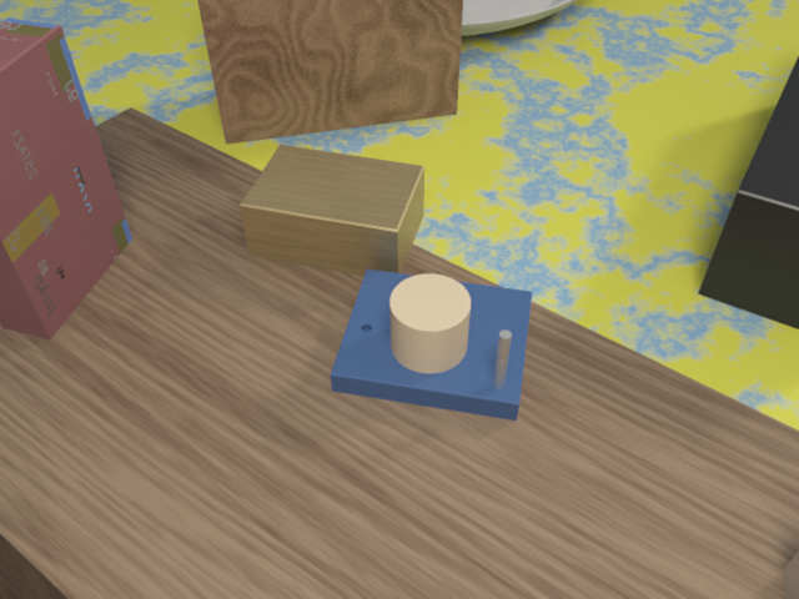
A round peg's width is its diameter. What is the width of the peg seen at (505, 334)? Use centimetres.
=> 0.5 cm
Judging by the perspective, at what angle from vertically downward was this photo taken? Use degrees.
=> 45 degrees
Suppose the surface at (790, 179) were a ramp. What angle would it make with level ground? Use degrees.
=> 0 degrees
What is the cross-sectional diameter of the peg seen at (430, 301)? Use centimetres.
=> 3.3 cm
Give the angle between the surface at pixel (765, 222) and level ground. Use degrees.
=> 90 degrees
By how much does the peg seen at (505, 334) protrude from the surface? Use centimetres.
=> 3.1 cm
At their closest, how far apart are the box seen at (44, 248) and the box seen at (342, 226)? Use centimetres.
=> 6.4 cm
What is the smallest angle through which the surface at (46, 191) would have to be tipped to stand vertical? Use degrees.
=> 0 degrees
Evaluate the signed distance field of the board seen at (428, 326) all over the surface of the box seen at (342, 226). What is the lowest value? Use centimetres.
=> 0.5 cm
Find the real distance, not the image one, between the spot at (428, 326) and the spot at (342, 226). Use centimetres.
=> 8.1 cm
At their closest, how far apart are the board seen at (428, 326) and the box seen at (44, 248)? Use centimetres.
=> 12.9 cm
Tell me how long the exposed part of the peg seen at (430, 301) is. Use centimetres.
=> 2.6 cm
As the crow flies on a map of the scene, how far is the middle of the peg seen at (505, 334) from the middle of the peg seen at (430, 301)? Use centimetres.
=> 3.6 cm
